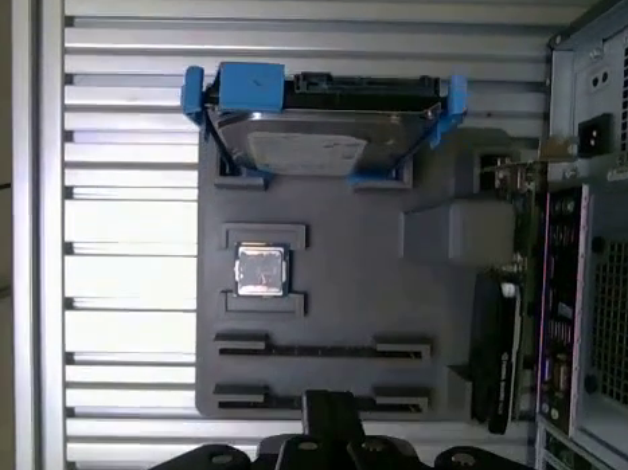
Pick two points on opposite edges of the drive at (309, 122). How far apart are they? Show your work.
Actual span ~ 11.5 cm
Endpoints: (187, 114), (444, 131)
Span in pixels = sqrt((444 - 187)**2 + (131 - 114)**2) = 258 px
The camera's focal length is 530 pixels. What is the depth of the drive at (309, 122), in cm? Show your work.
Distance from the camera = focal length * actual span / span in pixels = 530 * 11.5 / 258 = 23.6 cm
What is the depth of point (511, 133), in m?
0.37
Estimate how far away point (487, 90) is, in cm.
37.3
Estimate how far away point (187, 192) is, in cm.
37.4
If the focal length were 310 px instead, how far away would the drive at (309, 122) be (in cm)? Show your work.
Distance from the camera = focal length * actual span / span in pixels = 310 * 11.5 / 258 = 13.8 cm
